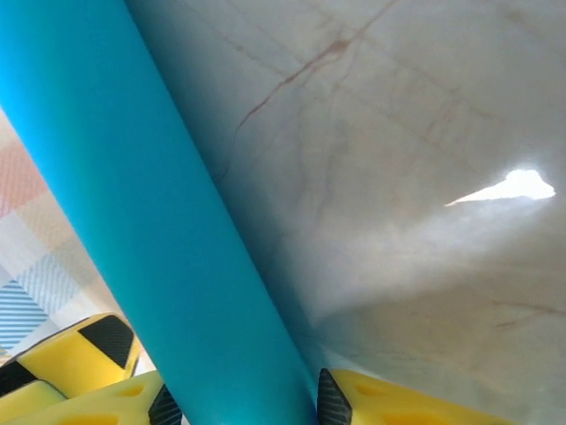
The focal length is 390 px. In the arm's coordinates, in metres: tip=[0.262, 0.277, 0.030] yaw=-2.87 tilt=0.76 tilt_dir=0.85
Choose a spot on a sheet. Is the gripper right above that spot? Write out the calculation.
Sheet: at (147, 229)
Spot straight below the gripper: (248, 388)
Gap right in the picture ≈ -0.018 m
Gap up in the picture ≈ 0.046 m
Picture right, in the arm's axes = (cos(yaw), sin(yaw)) = (cos(-2.87), sin(-2.87)) = (-0.963, -0.268)
Picture up, in the arm's axes = (-sin(yaw), cos(yaw)) = (0.268, -0.963)
Move = gap right * picture right + gap up * picture up = -0.018 * (-0.963, -0.268) + 0.046 * (0.268, -0.963) = (0.030, -0.039) m
New position = tip + move = (0.262, 0.277) + (0.030, -0.039) = (0.292, 0.238) m
Length of the move = sqrt(0.030^2 + (-0.039)^2) = 0.049 m
Lined up (within 0.02 m)? 0.049 >= 0.02, so no
